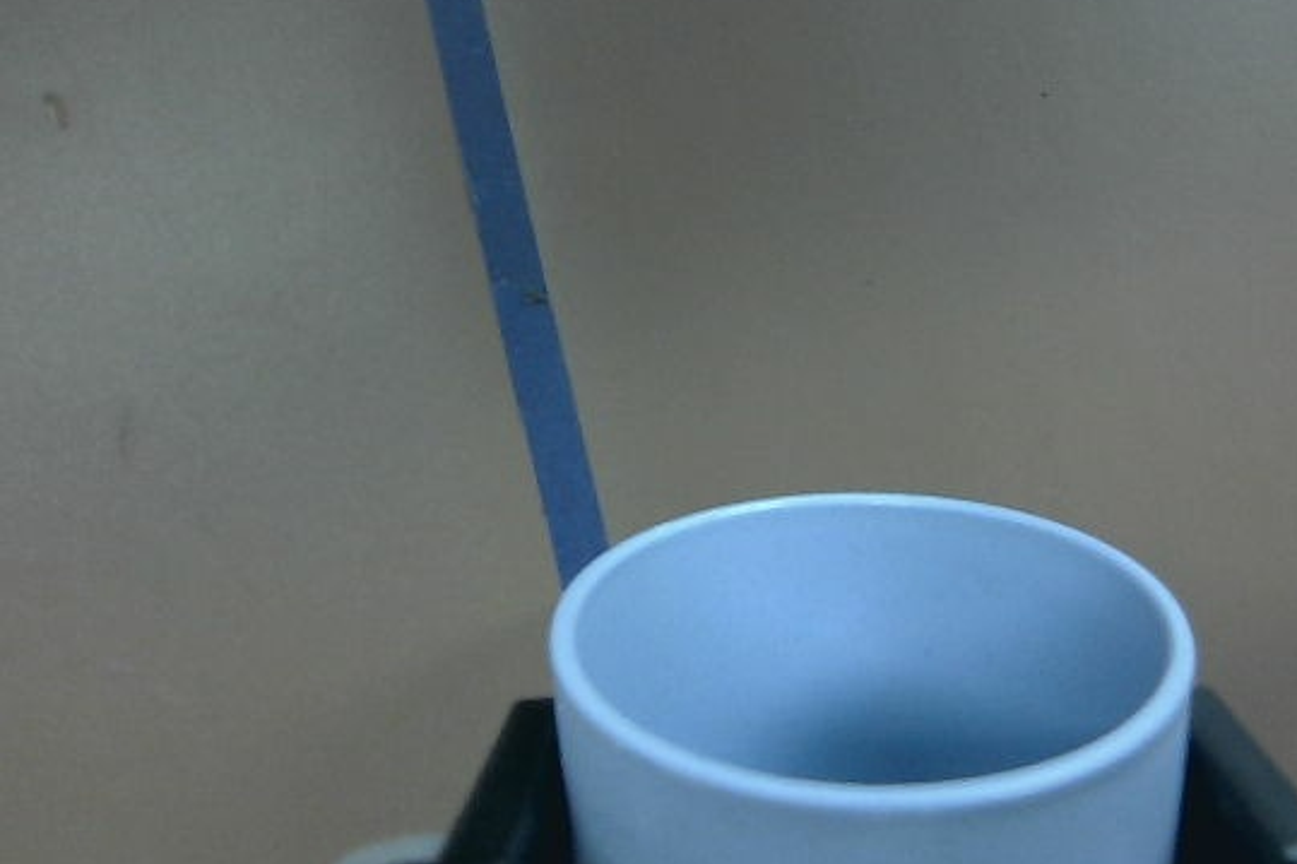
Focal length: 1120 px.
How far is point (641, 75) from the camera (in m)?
0.21
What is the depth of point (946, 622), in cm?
18.6
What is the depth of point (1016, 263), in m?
0.22
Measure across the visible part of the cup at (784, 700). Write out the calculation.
Actual size ≈ 8.1 cm
Endpoints: (557, 700), (1187, 700)
Size in the image = 1187 - 557 = 630 px
